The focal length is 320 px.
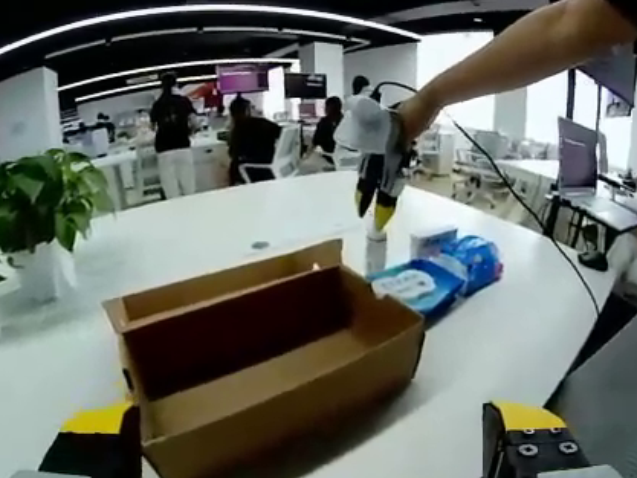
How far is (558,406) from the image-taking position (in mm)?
268

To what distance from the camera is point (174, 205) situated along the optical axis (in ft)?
3.436

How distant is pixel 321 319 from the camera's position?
16.76 inches

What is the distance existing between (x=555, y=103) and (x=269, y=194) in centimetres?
485.3

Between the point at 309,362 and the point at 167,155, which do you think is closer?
the point at 309,362

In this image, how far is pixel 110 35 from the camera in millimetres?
3545

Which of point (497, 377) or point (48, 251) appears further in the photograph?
point (48, 251)

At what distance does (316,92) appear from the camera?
401.5cm

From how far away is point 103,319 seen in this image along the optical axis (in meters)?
0.440

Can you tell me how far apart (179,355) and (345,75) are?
7793 mm

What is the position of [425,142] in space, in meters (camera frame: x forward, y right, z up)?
(4.797, 1.694, 1.551)

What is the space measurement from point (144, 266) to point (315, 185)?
734 mm

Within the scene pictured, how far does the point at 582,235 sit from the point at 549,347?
1.849 metres

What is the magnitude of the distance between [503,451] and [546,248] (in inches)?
32.14

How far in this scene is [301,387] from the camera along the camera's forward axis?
0.233 metres

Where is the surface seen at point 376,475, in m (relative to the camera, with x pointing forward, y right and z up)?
(0.232, 0.054, -0.213)

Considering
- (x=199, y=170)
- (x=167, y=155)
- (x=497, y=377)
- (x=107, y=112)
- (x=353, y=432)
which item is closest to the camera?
(x=353, y=432)

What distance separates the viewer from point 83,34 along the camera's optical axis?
3.099 meters

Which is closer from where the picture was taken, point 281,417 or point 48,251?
point 281,417

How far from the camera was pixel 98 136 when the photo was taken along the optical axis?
13.655ft

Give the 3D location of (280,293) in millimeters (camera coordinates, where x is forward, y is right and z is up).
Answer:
(384, -46, -66)

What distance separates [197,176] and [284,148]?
0.942 m

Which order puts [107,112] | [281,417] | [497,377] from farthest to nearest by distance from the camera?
[107,112]
[497,377]
[281,417]
